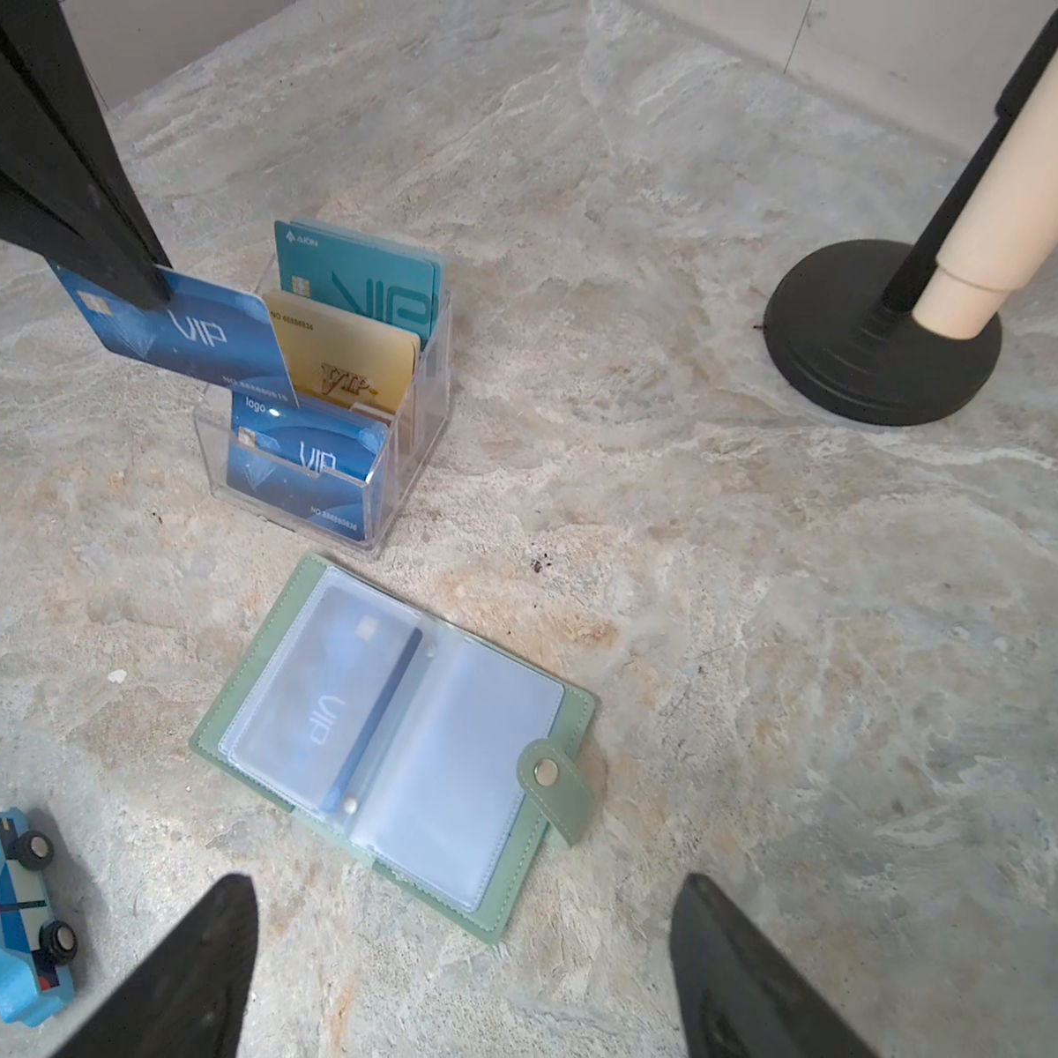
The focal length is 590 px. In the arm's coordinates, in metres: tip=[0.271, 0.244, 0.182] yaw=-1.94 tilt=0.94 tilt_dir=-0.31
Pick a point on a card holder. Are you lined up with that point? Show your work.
Card holder: pixel (402, 733)
Spot straight below the gripper: (479, 903)
Gap right in the picture ≈ -0.033 m
Gap up in the picture ≈ 0.062 m
Picture right, in the arm's axes = (cos(yaw), sin(yaw)) = (cos(-1.94), sin(-1.94)) = (-0.361, -0.933)
Picture up, in the arm's axes = (-sin(yaw), cos(yaw)) = (0.933, -0.361)
Move = gap right × picture right + gap up × picture up = -0.033 × (-0.361, -0.933) + 0.062 × (0.933, -0.361) = (0.070, 0.008) m
Target = tip + move = (0.271, 0.244) + (0.070, 0.008) = (0.341, 0.252) m
Length of the move = √(0.070² + 0.008²) = 0.070 m
Lined up (within 0.02 m)? 0.070 ≥ 0.02, so no
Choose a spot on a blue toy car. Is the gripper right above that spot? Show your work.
Blue toy car: pixel (8, 942)
Spot straight below the gripper: (479, 903)
Gap right in the picture ≈ -0.178 m
Gap up in the picture ≈ -0.011 m
Picture right, in the arm's axes = (cos(yaw), sin(yaw)) = (cos(-1.94), sin(-1.94)) = (-0.361, -0.933)
Picture up, in the arm's axes = (-sin(yaw), cos(yaw)) = (0.933, -0.361)
Move = gap right × picture right + gap up × picture up = -0.178 × (-0.361, -0.933) + (-0.011) × (0.933, -0.361) = (0.054, 0.170) m
Target = tip + move = (0.271, 0.244) + (0.054, 0.170) = (0.325, 0.414) m
Length of the move = √(0.054² + 0.170²) = 0.178 m
Lined up (within 0.02 m)? 0.178 ≥ 0.02, so no
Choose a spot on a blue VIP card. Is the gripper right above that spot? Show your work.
Blue VIP card: pixel (208, 336)
Spot straight below the gripper: (479, 903)
Gap right in the picture ≈ -0.087 m
Gap up in the picture ≈ 0.168 m
Picture right, in the arm's axes = (cos(yaw), sin(yaw)) = (cos(-1.94), sin(-1.94)) = (-0.361, -0.933)
Picture up, in the arm's axes = (-sin(yaw), cos(yaw)) = (0.933, -0.361)
Move = gap right × picture right + gap up × picture up = -0.087 × (-0.361, -0.933) + 0.168 × (0.933, -0.361) = (0.188, 0.021) m
Target = tip + move = (0.271, 0.244) + (0.188, 0.021) = (0.459, 0.265) m
Length of the move = √(0.188² + 0.021²) = 0.189 m
Lined up (within 0.02 m)? 0.189 ≥ 0.02, so no
